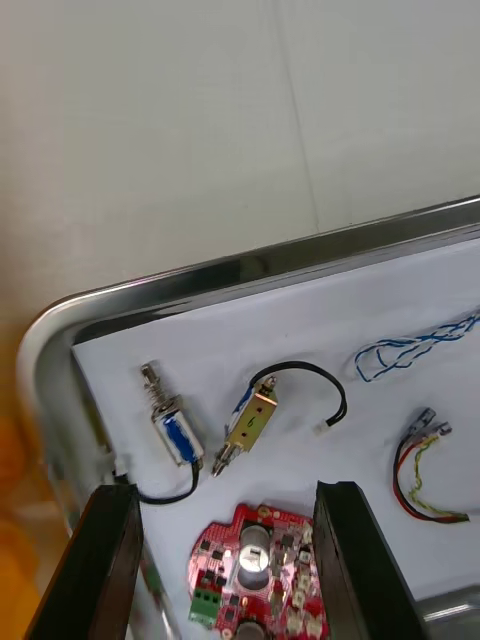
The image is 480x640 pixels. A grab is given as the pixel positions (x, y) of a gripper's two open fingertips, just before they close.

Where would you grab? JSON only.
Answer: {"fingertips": [[142, 441], [217, 415]]}

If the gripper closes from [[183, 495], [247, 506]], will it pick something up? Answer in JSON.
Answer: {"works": false, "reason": "misses"}

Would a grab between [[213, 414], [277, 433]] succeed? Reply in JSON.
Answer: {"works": true}

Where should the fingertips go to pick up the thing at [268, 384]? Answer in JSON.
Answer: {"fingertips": [[220, 414], [271, 432]]}

